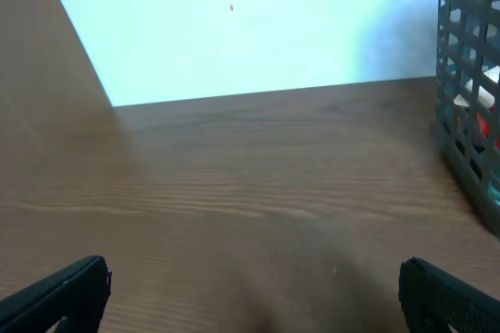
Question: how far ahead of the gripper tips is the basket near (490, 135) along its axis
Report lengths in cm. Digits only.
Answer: 14.7

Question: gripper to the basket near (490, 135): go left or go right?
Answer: right

